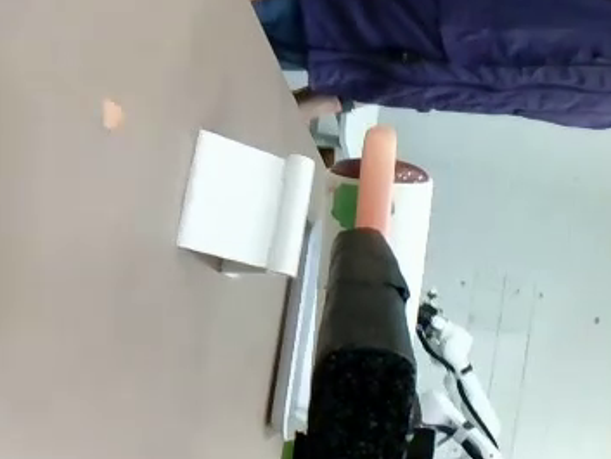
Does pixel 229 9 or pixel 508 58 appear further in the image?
pixel 508 58

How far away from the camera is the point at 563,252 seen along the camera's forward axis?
3.767m

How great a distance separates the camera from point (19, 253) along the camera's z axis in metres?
0.305

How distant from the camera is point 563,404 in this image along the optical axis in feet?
11.726

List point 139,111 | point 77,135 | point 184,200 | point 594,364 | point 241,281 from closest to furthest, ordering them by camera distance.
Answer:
point 77,135, point 139,111, point 184,200, point 241,281, point 594,364

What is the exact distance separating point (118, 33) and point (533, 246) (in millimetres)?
3796

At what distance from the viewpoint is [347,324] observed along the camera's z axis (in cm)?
11.6

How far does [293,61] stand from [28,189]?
2.097 ft

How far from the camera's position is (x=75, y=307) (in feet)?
1.195

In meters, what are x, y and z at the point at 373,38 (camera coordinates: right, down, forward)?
(0.092, -0.260, 0.828)

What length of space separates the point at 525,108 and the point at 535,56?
0.110m

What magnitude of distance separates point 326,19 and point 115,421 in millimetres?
609

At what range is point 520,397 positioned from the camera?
3.657m

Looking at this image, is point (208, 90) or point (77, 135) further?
point (208, 90)

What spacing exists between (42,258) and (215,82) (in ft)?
0.917

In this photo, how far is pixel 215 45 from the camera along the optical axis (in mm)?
537

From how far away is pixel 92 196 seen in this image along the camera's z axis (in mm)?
371

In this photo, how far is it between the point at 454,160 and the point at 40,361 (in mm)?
3884

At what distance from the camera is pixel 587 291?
3.681 m

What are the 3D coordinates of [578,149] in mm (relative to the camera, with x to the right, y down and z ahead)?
(1645, -496, 3531)

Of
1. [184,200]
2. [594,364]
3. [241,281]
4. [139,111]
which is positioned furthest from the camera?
[594,364]

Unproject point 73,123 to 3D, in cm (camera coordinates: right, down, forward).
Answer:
(-13.2, -6.2, 34.0)

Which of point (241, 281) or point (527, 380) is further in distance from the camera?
point (527, 380)
